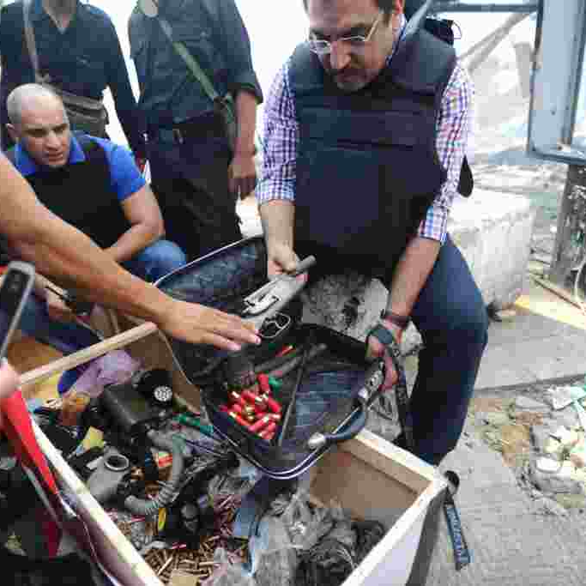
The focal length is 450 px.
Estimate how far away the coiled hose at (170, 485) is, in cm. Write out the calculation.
Opposite edges: (175, 433), (142, 517)
Actual span: about 29.5 cm
Span in the image = sqrt((175 - 142)^2 + (517 - 433)^2) = 90 px
Depth = focal length * actual span / span in the image = 450 * 29.5 / 90 = 147.5 cm
